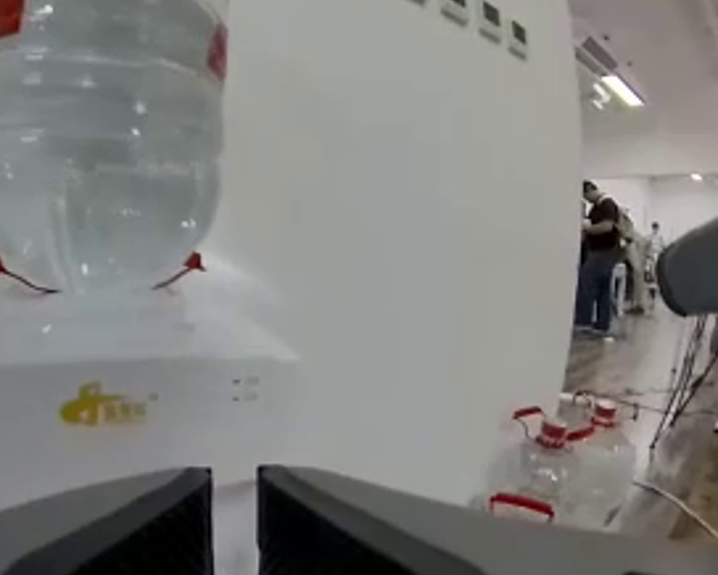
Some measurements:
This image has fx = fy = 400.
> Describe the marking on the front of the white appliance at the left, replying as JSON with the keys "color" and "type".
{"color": "yellow", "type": "logo with small lettering beside it"}
> Estimate the distance between the camera and the small yellow logo near (93, 407). Answer in inches. Use a full sentence.
From the viewpoint of this photo, the small yellow logo near (93, 407) is 8.1 in away.
> Length of the straight line joining the inverted bottle near (93, 159) and the small yellow logo near (93, 407), in inches? Reply in plain English.
Straight-line distance, the inverted bottle near (93, 159) to the small yellow logo near (93, 407): 6.9 in.
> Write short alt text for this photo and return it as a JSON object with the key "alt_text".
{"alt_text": "A gripper's view of a white wall and a large water bottle on a white dispenser, with more bottles on the floor and people standing in the background."}
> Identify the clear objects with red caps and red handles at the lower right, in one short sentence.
They are large clear plastic water bottles.
